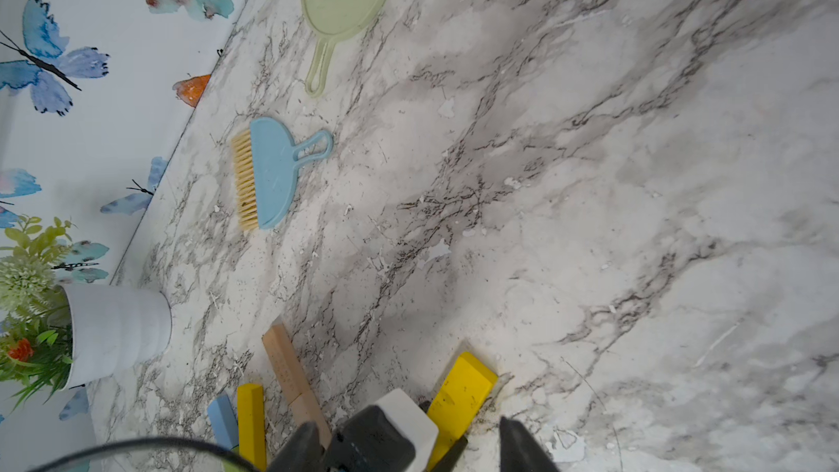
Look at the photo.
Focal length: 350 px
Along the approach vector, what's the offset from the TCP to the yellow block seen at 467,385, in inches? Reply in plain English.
The yellow block seen at 467,385 lies ahead of the gripper tips, along the gripper axis, by 4.7 in.

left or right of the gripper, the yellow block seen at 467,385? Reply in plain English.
Compared with the jaws, the yellow block seen at 467,385 is off to the right.

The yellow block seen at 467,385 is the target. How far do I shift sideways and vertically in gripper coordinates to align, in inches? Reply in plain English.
In the gripper's own frame, pointing the fingers straight at the yellow block seen at 467,385 calls for a shift of 1.9 in right and 4.2 in down.

